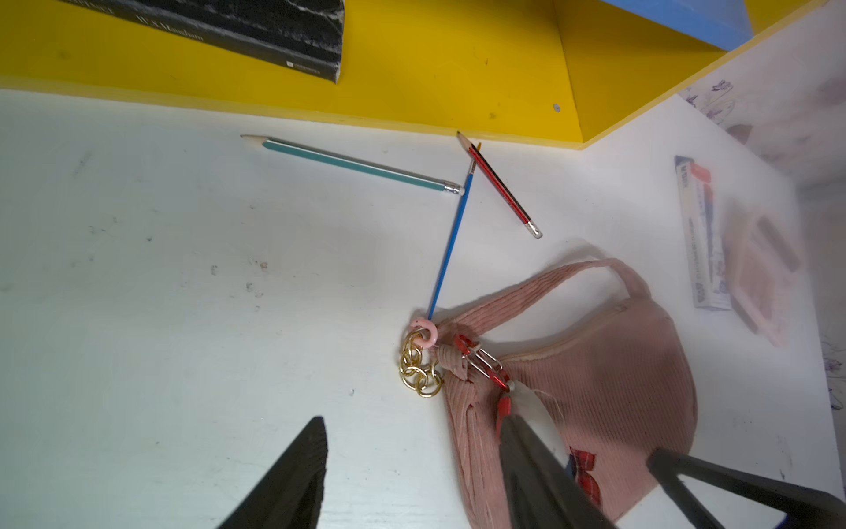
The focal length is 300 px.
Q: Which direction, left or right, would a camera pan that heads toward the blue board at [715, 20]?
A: right
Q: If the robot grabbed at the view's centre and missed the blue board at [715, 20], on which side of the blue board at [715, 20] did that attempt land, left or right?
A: left
